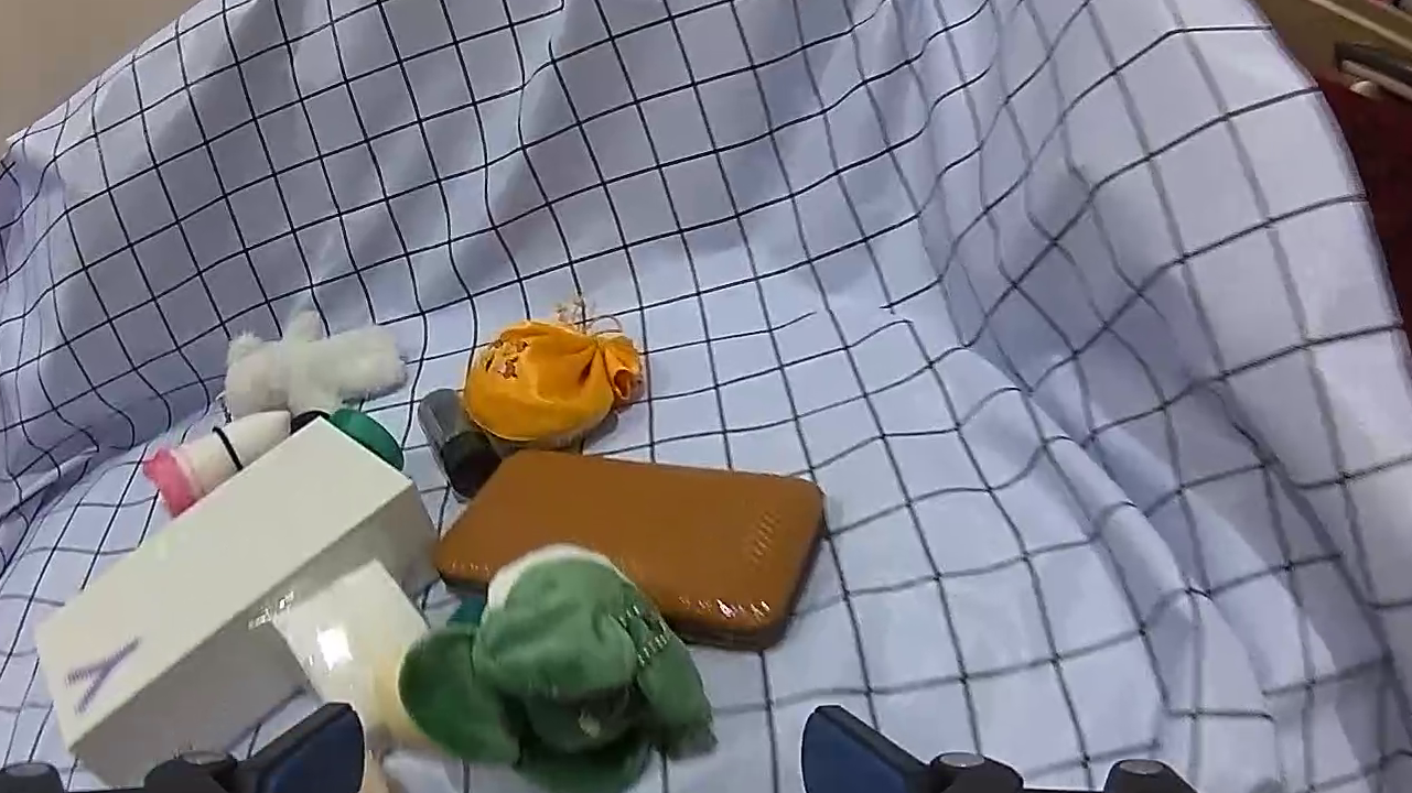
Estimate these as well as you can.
### I need the white fluffy toy located at (301, 373) at the brown case located at (718, 547). Do I move it left or right in the picture?
1. right
2. left
1

### Is the white fluffy toy located at (301, 373) a place that the green plush toy located at (570, 676) reaches by moving closer to the camera or farther from the camera?
1. farther
2. closer
1

### Which direction, right or left, gets the green plush toy located at (570, 676) over to the white fluffy toy located at (301, 373)?
1. left
2. right
1

### Pick down or up: on screen, which way is the brown case located at (718, 547) from the white fluffy toy located at (301, 373)?
1. down
2. up
1

### Is the green plush toy located at (570, 676) too big across to fit between gripper fingers set to 2 inches?
1. Yes
2. No
1

### With respect to the image's vertical axis, is the green plush toy located at (570, 676) displaced down or up from the brown case located at (718, 547)?
1. up
2. down
2

